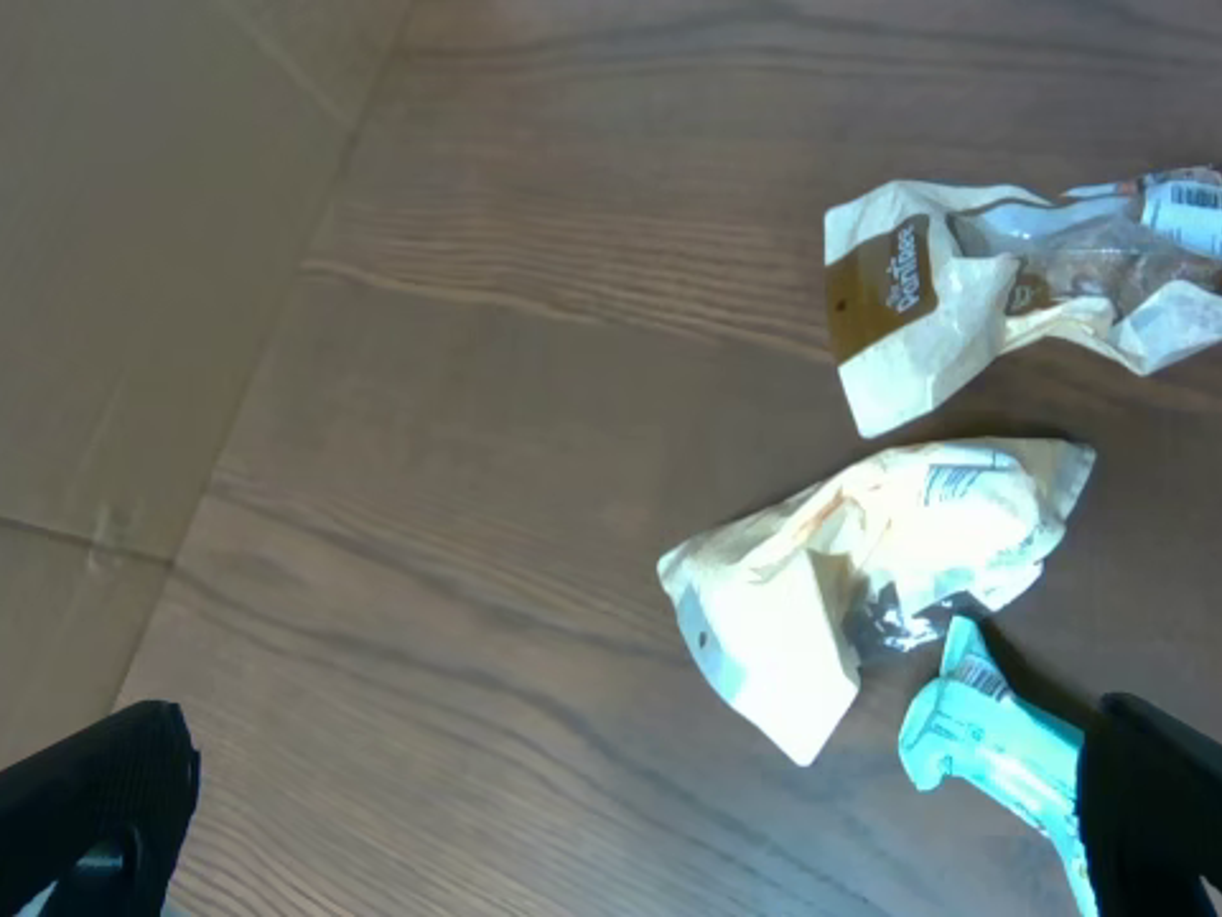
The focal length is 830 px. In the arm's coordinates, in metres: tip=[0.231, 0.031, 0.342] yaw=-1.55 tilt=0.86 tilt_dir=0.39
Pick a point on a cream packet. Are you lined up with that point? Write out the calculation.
Cream packet: at (1141, 266)
Spot straight below the gripper: (858, 748)
Gap right in the image ≈ 0.148 m
Gap up in the image ≈ 0.207 m
Image right, in the arm's axes = (cos(yaw), sin(yaw)) = (cos(-1.55), sin(-1.55)) = (0.021, -1.000)
Image up, in the arm's axes = (-sin(yaw), cos(yaw)) = (1.000, 0.021)
Move = gap right × image right + gap up × image up = 0.148 × (0.021, -1.000) + 0.207 × (1.000, 0.021) = (0.210, -0.144) m
Target = tip + move = (0.231, 0.031) + (0.210, -0.144) = (0.441, -0.113) m
Distance to move = √(0.210² + (-0.144)²) = 0.255 m
Lined up (within 0.02 m)? 0.255 ≥ 0.02, so no
